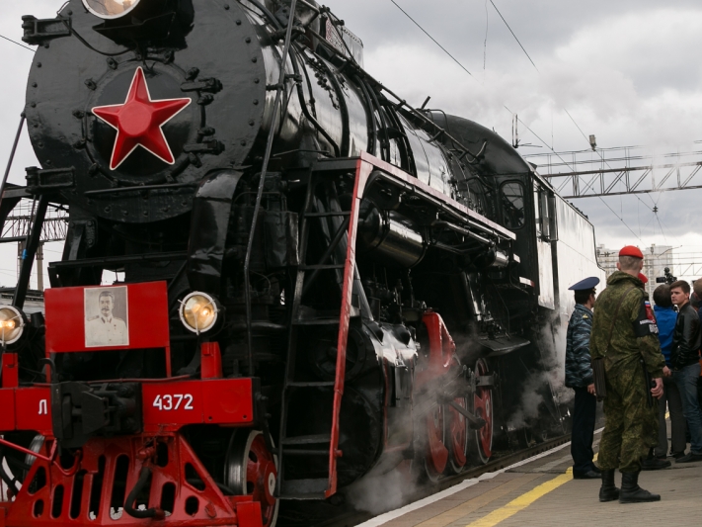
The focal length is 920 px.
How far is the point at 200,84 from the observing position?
5530 millimetres

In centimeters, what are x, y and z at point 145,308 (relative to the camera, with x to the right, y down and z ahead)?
(-113, 25, 507)

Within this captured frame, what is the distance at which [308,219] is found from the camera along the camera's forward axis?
221 inches

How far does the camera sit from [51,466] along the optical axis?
16.5 feet

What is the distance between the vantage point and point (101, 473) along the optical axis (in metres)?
5.01

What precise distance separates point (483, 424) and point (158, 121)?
3.97 m

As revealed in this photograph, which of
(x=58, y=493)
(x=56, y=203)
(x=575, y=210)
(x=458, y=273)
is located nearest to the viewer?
(x=58, y=493)

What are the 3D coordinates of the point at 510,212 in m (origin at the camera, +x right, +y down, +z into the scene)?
(1.88, -0.60, 10.71)

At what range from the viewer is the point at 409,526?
5.10m

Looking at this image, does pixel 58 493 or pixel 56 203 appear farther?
pixel 56 203

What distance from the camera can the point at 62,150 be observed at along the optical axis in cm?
587

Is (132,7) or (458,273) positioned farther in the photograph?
(458,273)

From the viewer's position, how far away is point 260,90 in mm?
5451

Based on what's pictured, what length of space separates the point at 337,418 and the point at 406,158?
333cm

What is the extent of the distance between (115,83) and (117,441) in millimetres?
2220

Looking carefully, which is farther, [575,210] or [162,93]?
[575,210]

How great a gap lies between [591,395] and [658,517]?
2.52 m

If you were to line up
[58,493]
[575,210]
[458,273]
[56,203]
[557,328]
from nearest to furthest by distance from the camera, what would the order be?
[58,493] → [56,203] → [458,273] → [557,328] → [575,210]

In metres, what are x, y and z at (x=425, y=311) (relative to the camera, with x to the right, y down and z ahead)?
(0.61, 0.40, 7.53)

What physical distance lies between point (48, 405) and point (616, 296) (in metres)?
3.47

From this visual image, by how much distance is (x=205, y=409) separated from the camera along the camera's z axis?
4762 mm

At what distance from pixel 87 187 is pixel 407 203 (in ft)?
7.71

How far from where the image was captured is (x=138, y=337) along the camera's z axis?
5.09 m
